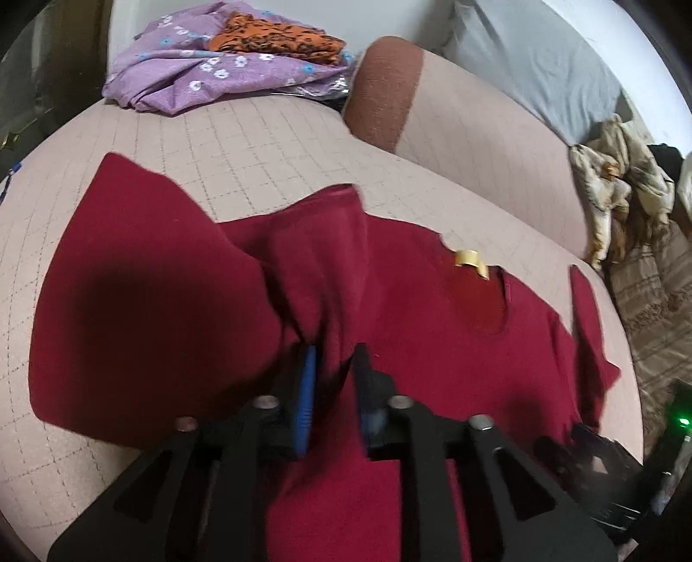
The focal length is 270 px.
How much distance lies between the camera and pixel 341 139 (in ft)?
1.18

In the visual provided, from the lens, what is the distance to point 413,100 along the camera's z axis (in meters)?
0.35

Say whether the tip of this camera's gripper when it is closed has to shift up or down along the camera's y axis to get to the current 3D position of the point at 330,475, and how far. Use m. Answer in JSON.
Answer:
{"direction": "down", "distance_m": 0.059}

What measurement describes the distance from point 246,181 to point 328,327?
18.2 cm

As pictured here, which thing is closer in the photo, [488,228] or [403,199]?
[403,199]

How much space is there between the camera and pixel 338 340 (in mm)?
121

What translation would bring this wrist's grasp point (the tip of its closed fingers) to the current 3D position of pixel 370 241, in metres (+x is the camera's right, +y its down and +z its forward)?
(0.030, -0.069, 0.081)

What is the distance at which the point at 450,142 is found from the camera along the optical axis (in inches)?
15.28

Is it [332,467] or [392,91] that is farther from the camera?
[392,91]

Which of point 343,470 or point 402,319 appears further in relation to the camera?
point 402,319

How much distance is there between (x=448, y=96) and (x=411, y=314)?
0.40m

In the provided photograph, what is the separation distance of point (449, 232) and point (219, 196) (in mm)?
249

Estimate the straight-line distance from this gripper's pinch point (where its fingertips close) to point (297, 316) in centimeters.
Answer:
2.6

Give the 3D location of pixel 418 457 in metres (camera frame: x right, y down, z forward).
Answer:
(0.021, 0.043, 0.053)

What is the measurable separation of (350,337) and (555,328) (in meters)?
0.29

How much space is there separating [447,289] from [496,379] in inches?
3.55

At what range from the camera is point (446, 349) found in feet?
0.59

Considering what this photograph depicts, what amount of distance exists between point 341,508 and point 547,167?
63.2 centimetres

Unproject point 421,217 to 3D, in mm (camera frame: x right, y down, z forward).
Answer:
(101, -75, 287)

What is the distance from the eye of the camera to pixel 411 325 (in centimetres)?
18.2

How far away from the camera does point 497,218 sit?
379 mm

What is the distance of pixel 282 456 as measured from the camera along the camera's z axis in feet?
0.20

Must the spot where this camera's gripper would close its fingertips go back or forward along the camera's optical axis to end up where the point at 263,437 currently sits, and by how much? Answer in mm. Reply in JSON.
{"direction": "back", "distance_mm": 67}

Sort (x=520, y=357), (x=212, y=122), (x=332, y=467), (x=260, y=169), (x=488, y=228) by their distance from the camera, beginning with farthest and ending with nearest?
(x=488, y=228)
(x=212, y=122)
(x=260, y=169)
(x=520, y=357)
(x=332, y=467)

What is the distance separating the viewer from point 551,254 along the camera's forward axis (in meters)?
0.39

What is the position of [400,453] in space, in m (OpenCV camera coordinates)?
(0.020, 0.050, 0.065)

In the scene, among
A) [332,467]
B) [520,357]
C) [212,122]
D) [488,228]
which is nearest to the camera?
[332,467]
